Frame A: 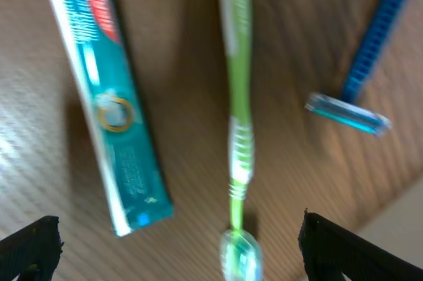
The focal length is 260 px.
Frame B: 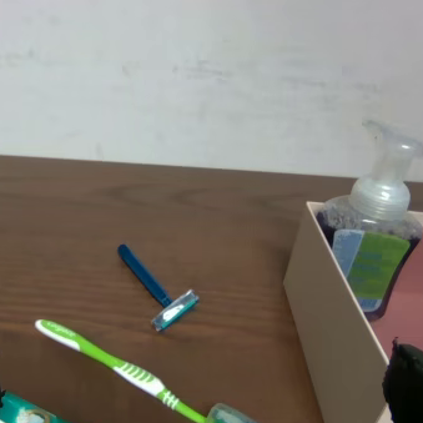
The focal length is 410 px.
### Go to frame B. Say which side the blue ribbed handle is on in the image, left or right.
left

